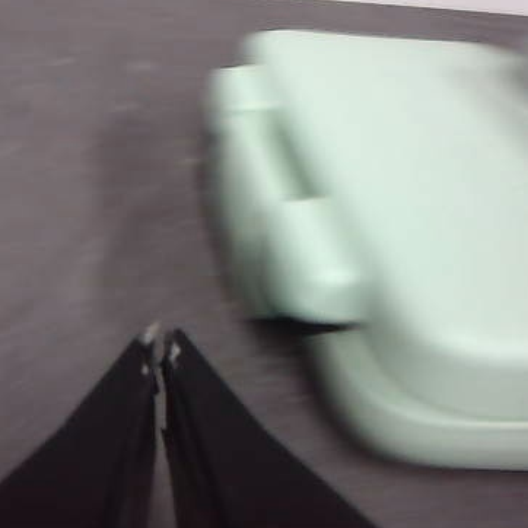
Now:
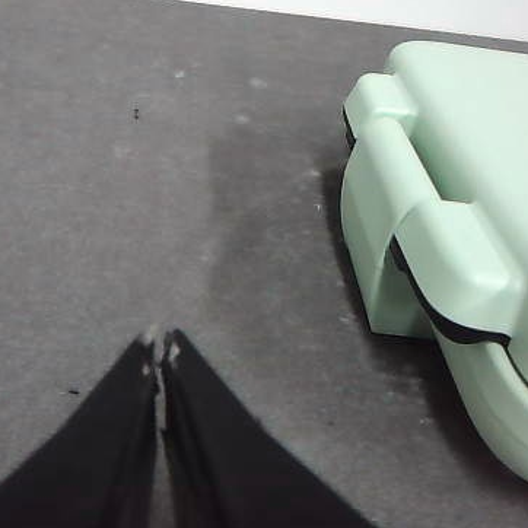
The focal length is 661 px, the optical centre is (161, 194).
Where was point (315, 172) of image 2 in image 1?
[196, 159]
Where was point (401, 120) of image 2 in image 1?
[264, 114]
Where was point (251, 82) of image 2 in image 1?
[131, 66]
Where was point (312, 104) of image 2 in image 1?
[191, 87]
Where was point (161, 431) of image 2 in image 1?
on the gripper
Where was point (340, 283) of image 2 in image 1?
[220, 269]
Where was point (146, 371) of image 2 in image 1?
on the gripper
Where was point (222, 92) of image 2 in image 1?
[103, 80]
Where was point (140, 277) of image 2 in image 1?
[30, 283]
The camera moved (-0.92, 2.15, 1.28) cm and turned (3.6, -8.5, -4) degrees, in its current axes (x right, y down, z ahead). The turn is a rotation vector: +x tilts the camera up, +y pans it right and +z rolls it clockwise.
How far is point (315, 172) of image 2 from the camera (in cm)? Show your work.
Match in image 1: (196, 159)
Lens distortion: small
With the camera's turn undone = (196, 159) rotated by (-3.6, 8.5, 4) degrees = (297, 206)
Disparity in y = 206 - 172 = 34 px
Pixels from centre = 206 - 194 = 12 px
Depth = (focal length * move down - pixels from centre * move ahead) / disparity = (661 * 2.15 - 12 * 1.28) / 34 = (1421.15 - 15.36) / 34 = 1405.79 / 34 = 41.3 cm
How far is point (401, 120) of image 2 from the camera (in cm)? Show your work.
Match in image 1: (264, 114)
Lens distortion: small
With the camera's turn undone = (264, 114) rotated by (-3.6, 8.5, 4) degrees = (371, 165)
Disparity in y = 165 - 120 = 45 px
Pixels from centre = 165 - 194 = -29 px
Depth = (focal length * move down - pixels from centre * move ahead) / disparity = (661 * 2.15 - (-29) * 1.28) / 45 = (1421.15 - (-37.12)) / 45 = 1458.27 / 45 = 32.4 cm
